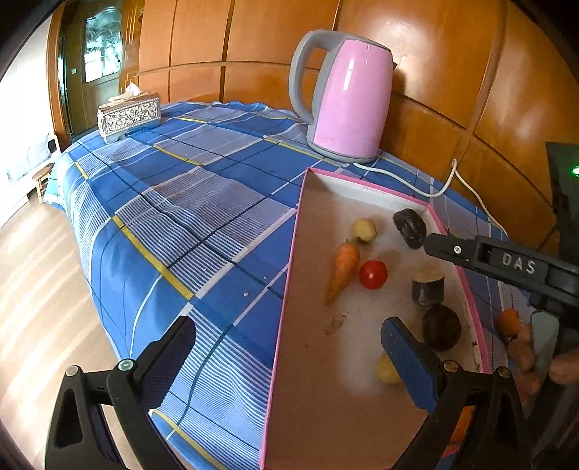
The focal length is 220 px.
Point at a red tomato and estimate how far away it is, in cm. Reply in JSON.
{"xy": [372, 271], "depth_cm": 17.8}
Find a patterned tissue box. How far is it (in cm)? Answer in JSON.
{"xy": [139, 111], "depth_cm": 38.0}
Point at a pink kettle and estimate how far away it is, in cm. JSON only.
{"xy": [346, 118], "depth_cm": 31.8}
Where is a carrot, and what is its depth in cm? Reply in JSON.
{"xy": [346, 260], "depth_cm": 18.6}
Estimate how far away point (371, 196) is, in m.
0.277
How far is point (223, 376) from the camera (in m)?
0.133
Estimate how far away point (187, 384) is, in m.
0.136
